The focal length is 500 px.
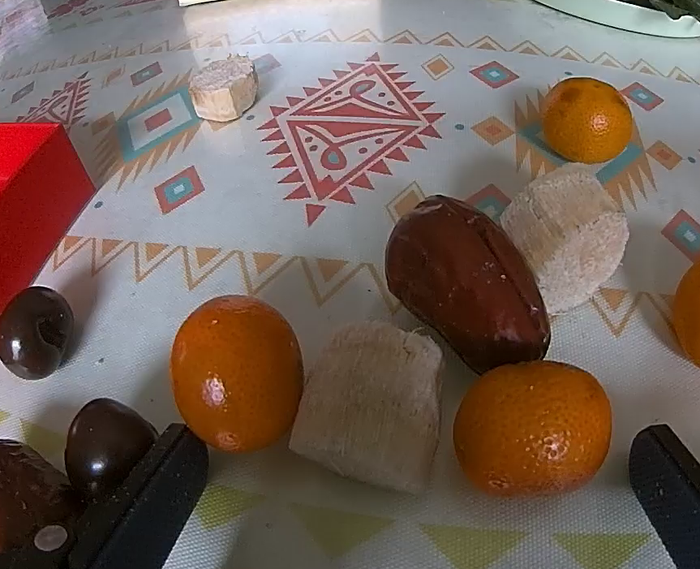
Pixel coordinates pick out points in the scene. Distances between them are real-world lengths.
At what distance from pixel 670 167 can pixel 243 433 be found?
17.0 cm

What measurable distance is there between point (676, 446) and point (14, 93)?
379mm

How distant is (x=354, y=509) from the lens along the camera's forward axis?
0.104 meters

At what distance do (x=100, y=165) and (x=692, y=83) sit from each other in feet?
0.916

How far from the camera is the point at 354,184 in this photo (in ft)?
0.537

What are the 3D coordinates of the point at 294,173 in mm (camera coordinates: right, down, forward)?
(-20, -38, 170)

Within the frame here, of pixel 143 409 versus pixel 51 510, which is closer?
pixel 51 510

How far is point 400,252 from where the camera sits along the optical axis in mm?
114

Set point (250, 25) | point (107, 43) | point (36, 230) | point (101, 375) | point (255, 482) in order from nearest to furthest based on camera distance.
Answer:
point (255, 482), point (101, 375), point (36, 230), point (250, 25), point (107, 43)

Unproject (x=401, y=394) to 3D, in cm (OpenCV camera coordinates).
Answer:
(1.0, 2.1, 9.2)

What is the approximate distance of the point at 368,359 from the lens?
0.097 meters

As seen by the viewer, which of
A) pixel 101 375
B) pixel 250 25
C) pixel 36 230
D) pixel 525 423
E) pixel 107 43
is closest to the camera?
pixel 525 423

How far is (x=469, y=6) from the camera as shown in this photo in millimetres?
246

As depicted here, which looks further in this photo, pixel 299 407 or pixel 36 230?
pixel 36 230

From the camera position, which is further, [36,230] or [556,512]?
[36,230]

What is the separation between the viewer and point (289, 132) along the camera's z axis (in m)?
0.185

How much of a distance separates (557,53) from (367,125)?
108 mm

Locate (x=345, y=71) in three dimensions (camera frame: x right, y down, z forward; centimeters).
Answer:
(-0.4, -9.5, 21.0)

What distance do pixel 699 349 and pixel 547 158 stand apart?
0.090 metres

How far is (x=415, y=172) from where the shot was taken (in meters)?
0.164

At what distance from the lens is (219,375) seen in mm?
92

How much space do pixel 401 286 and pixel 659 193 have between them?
106mm

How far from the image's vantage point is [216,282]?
14.6cm
